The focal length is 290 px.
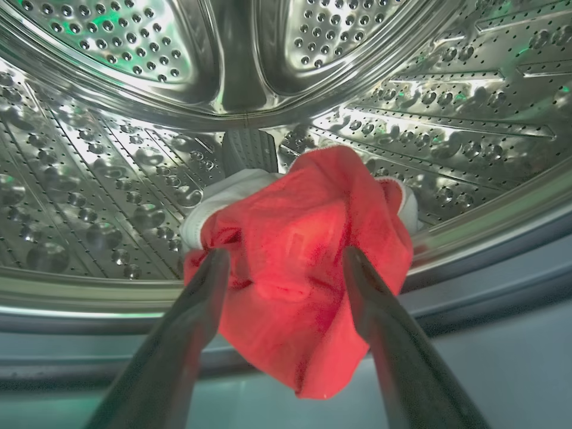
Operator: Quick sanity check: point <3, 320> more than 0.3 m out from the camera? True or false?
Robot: False.
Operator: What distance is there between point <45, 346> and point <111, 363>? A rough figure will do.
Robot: 0.03 m.
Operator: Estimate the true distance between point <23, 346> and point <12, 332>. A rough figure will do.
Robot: 0.01 m.
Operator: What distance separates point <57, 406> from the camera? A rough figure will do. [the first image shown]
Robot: 0.13 m.
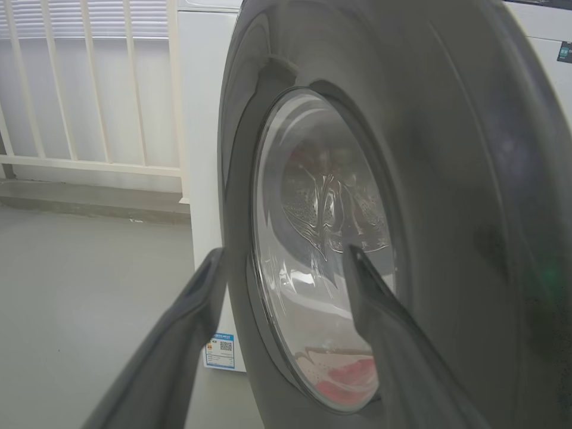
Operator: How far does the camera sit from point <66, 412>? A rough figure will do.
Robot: 0.59 m.
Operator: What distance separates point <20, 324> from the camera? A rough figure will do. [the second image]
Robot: 0.81 m.
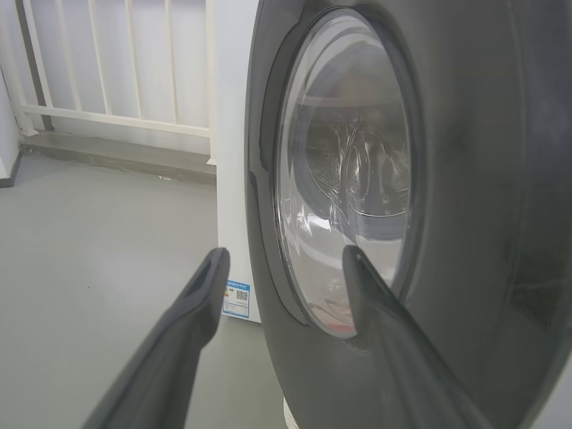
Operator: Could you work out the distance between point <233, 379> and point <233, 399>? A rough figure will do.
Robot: 0.05 m.
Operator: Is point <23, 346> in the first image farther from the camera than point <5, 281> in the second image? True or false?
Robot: False.
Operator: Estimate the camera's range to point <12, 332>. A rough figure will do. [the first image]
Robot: 0.14 m.
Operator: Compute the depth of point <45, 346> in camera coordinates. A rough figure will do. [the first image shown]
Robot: 0.14 m.
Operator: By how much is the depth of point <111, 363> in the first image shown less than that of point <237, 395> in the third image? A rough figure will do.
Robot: 0.42 m.
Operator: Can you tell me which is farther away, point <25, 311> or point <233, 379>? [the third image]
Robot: Point <25, 311>.
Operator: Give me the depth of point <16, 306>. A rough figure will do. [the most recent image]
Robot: 0.72 m.
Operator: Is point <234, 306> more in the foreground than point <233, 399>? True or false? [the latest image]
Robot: False.
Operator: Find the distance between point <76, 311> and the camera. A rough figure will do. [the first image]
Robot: 0.16 m.
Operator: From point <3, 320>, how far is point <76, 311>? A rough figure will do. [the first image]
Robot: 0.03 m.
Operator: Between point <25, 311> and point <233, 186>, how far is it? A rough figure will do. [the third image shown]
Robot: 0.65 m.
